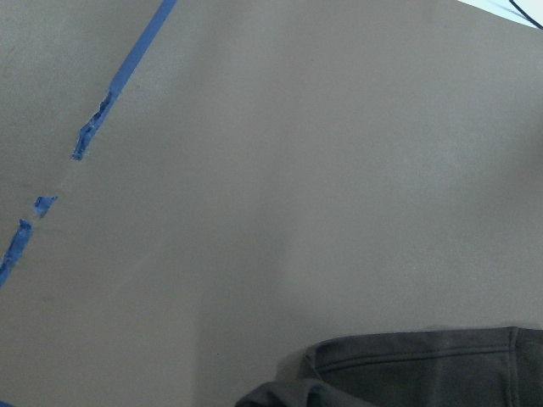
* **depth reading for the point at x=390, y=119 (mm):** 295
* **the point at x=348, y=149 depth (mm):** 283
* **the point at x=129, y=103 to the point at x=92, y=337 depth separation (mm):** 53
